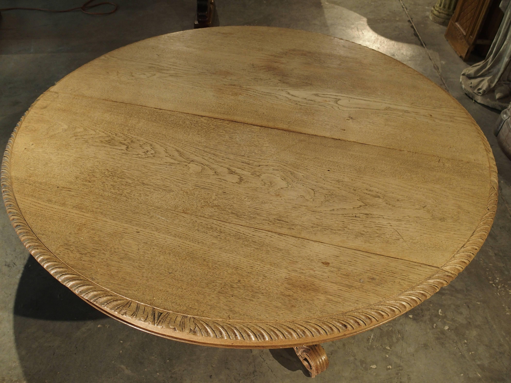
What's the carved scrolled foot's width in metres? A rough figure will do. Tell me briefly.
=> 0.1m wide.
